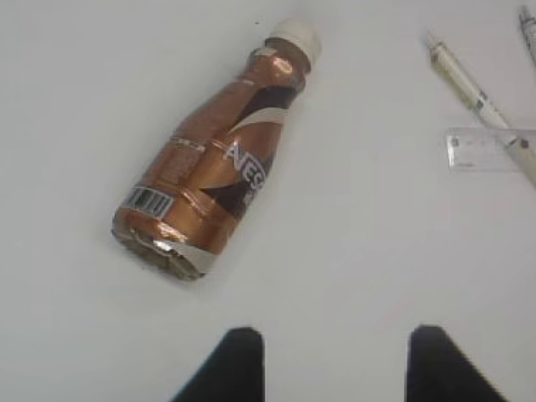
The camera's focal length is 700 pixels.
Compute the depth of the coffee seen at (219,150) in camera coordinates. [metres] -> The coffee seen at (219,150) has a depth from the camera of 0.367 metres.
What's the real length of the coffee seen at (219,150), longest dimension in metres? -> The estimated length of the coffee seen at (219,150) is 0.166 metres.
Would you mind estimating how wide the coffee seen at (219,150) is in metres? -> The coffee seen at (219,150) measures 0.054 metres across.
